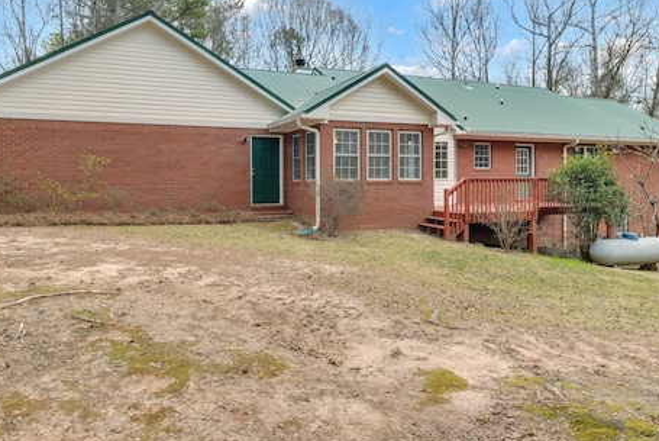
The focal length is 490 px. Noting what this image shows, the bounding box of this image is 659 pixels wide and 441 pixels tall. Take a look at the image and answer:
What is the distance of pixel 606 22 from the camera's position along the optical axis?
27515 mm

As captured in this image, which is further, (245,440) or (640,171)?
(640,171)

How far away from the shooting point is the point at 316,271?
8063 mm

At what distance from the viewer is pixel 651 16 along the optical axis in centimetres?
2614

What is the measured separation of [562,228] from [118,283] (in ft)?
46.1

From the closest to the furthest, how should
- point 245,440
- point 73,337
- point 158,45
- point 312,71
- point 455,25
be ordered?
point 245,440 < point 73,337 < point 158,45 < point 312,71 < point 455,25

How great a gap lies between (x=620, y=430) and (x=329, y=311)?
128 inches

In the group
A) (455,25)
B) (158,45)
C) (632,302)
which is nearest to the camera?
(632,302)

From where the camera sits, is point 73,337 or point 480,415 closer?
point 480,415

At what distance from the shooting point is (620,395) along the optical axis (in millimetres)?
3980

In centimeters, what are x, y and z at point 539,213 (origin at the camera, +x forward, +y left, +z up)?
(1417, -592, 21)

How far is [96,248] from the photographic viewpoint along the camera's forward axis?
8.82 m

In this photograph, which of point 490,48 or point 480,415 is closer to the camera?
point 480,415

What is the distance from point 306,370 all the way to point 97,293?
3.01 metres

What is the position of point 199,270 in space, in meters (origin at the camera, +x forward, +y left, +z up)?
(7.52, 2.03, -0.77)

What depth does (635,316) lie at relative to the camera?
7155mm

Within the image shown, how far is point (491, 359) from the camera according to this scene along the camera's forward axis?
4.71 m

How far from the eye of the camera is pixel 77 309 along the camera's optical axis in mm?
5081

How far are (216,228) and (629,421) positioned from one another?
34.3 ft

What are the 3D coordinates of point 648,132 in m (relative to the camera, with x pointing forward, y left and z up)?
(20.25, -12.85, 3.59)

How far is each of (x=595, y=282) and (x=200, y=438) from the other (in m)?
8.80

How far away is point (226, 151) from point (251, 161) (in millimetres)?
835

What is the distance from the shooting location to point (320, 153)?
13.0m
